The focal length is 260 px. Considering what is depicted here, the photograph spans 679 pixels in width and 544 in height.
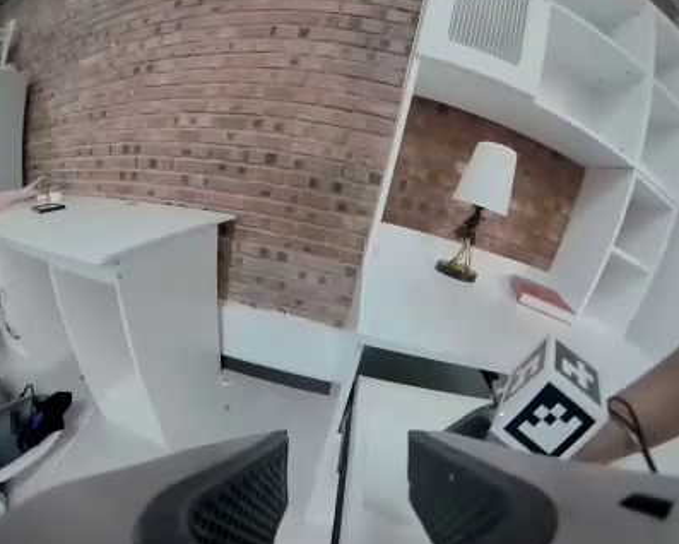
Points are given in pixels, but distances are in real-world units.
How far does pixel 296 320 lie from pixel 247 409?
0.46 m

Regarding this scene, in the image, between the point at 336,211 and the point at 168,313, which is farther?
the point at 336,211

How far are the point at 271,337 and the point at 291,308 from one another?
0.572 ft

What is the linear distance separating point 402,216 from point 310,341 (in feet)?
2.13

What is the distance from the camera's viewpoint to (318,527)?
60.3cm

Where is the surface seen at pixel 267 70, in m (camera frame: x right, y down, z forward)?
(-0.256, -0.720, 0.803)

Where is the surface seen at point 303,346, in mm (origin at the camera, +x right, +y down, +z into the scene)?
(-163, 330, 1118)

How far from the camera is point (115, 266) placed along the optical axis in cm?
48.3

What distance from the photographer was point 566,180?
2.576 ft

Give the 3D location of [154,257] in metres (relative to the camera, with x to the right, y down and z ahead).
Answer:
(-0.488, -0.048, 0.612)

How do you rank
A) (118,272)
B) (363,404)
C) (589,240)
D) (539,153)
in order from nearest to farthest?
(363,404) < (118,272) < (589,240) < (539,153)

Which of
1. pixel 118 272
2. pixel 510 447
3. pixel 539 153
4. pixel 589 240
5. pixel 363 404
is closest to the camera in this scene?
pixel 510 447

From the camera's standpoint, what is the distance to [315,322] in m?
1.10

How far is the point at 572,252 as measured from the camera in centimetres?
72.4

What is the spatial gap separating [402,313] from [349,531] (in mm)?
321

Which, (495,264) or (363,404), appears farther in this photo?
(495,264)

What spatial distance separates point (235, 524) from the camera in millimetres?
60

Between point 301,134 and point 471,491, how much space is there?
996 millimetres

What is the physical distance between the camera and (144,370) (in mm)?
609

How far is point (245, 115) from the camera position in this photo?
2.831 ft

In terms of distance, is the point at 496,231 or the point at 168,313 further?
the point at 496,231

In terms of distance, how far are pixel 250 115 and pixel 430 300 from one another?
0.88 m

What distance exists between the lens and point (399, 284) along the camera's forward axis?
55.3cm
